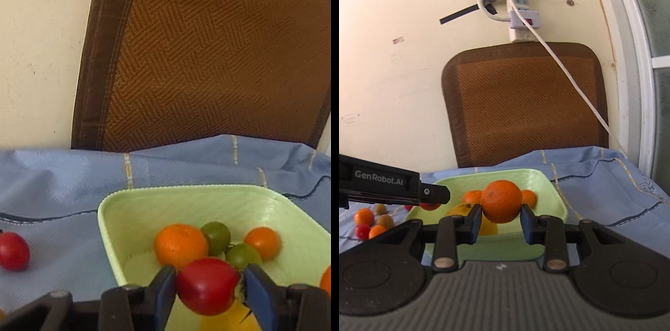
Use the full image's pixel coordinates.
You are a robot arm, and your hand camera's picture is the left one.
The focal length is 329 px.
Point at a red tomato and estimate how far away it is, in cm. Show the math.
Location: (207, 285)
Endpoints: (197, 313), (213, 257)
Apparent span = sqrt((213 - 197)**2 + (313 - 257)**2) = 58 px
True span ~ 2.8 cm
Depth = focal length * true span / apparent span = 329 * 2.8 / 58 = 15.9 cm
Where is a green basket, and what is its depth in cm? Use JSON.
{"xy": [128, 201], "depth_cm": 23.9}
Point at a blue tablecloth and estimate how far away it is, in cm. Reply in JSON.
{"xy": [39, 196], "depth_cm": 28.2}
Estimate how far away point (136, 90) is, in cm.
32.7
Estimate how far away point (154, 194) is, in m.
0.253
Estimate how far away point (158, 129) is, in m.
0.377
